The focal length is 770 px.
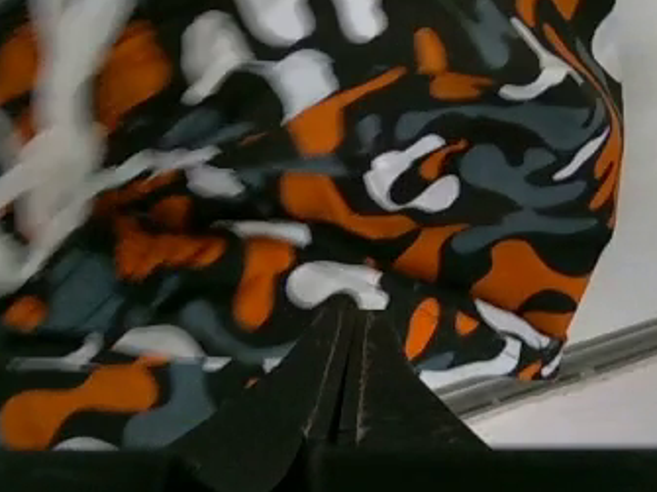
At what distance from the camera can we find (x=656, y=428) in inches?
19.79

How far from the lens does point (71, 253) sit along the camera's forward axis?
0.242 metres

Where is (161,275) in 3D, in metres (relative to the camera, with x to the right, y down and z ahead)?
(-0.054, 0.010, 0.255)

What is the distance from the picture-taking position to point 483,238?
0.970ft

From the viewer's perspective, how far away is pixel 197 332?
0.262 m

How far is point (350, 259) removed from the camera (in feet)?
0.917

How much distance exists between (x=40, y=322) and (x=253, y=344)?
6.9cm

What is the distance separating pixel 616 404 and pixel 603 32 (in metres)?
0.269

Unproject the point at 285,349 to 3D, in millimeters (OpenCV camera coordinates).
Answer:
(-15, 36, 273)

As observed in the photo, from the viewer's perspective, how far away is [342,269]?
0.277 metres

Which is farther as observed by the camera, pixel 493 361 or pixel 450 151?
pixel 493 361

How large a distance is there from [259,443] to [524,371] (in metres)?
0.275

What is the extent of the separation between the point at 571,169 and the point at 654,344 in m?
0.228

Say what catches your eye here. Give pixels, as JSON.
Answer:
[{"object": "shorts", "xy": [340, 55]}]

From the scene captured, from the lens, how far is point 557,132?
252mm

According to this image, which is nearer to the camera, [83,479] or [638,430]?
[83,479]

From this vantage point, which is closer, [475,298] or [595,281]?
[475,298]

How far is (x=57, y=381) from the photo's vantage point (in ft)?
0.966
